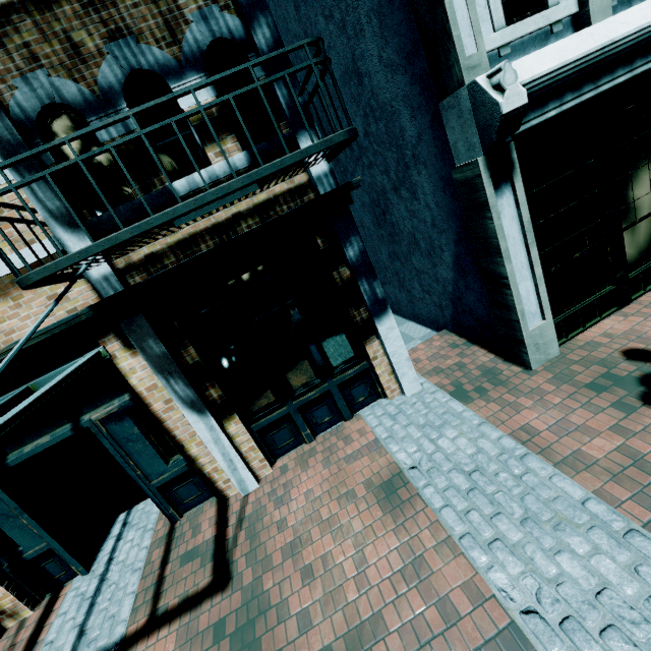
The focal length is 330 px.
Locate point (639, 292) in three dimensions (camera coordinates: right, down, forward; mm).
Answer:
(4952, -522, 5137)

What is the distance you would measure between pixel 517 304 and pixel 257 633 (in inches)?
187

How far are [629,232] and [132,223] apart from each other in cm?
690

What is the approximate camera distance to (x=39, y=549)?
465 centimetres

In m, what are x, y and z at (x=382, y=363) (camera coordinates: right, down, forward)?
(0.93, 0.62, 5.29)

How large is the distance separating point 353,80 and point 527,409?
19.0 ft

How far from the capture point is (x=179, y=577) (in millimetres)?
4152

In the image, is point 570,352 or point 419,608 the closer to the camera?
point 419,608

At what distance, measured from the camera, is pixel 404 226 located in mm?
6348

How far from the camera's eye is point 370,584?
3.13 meters

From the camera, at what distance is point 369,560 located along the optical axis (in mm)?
3322

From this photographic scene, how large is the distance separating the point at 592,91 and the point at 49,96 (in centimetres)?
612

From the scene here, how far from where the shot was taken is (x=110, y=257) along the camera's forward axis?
11.8ft

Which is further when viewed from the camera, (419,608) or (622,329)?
(622,329)

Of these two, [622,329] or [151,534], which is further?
[151,534]

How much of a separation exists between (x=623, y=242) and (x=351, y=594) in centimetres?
580

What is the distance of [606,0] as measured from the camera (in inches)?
146

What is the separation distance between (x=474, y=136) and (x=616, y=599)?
172 inches

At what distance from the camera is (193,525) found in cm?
488

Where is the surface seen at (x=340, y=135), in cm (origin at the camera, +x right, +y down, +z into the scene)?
(14, -175, 301)

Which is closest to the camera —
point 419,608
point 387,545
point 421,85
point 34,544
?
point 419,608

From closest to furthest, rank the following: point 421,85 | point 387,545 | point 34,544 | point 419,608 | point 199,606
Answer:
point 419,608 < point 387,545 < point 199,606 < point 421,85 < point 34,544

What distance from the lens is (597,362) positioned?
4.35 meters
